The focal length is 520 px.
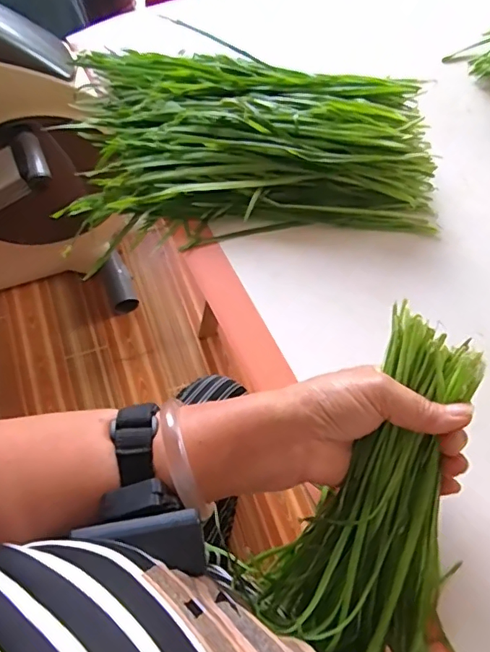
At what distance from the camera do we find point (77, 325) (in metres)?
1.19

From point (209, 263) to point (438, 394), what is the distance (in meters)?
0.23

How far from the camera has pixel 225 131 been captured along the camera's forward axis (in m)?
0.47

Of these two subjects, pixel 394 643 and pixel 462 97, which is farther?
pixel 462 97

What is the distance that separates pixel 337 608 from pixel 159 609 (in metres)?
0.15

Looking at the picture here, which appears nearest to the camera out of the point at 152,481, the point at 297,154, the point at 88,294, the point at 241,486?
the point at 152,481

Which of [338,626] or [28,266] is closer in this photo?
[338,626]

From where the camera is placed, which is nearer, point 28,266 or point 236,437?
point 236,437

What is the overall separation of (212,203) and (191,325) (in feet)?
2.52

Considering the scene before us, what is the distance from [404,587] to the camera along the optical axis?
321mm

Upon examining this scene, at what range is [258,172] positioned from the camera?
467 mm

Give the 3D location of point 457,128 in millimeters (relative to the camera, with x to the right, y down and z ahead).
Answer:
(226, -210, 549)

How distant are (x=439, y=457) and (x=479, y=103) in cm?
44.7

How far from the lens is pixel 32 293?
1214mm

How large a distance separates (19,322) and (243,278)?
0.88 metres

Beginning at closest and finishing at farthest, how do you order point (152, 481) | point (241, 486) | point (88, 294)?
point (152, 481) < point (241, 486) < point (88, 294)

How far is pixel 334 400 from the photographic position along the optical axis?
12.14 inches

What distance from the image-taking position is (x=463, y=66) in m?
0.62

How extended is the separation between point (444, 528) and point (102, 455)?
243mm

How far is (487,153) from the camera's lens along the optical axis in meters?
0.54

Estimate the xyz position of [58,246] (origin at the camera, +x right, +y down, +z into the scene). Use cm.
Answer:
(-42.3, -18.1, 117.3)

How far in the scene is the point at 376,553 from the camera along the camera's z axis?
31.5 cm

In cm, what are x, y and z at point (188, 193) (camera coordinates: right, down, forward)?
(-5.0, -11.8, 46.1)
